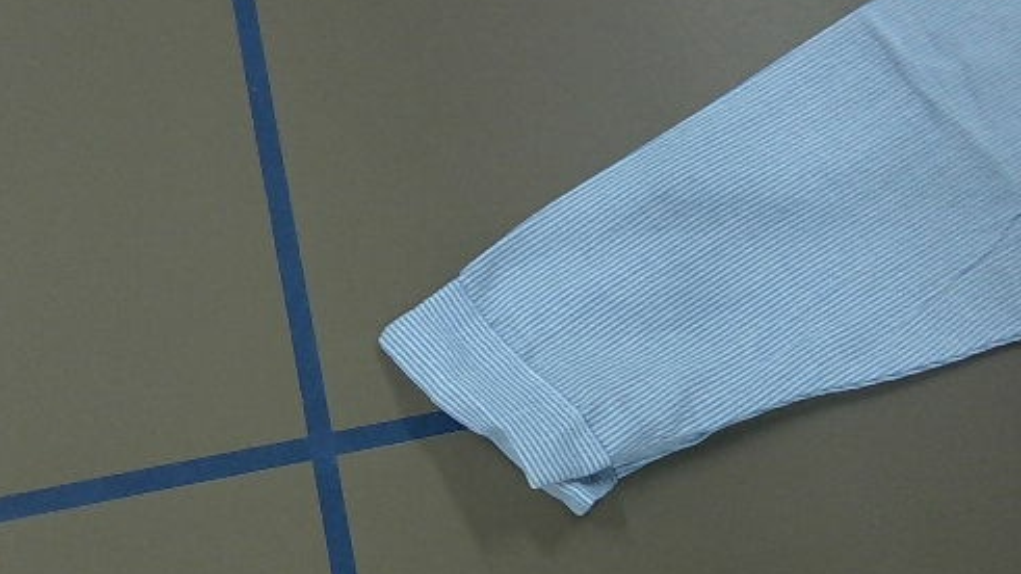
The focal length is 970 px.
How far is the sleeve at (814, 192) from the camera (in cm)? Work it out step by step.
Actual size: about 15.5 cm
Opposite edges: (753, 77), (910, 373)
Apparent size = sqrt((910 - 753)^2 + (373 - 77)^2) = 335 px
Depth = focal length * actual size / apparent size = 970 * 15.5 / 335 = 44.9 cm
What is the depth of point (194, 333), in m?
0.403
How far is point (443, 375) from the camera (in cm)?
40.2
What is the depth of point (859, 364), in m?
0.428
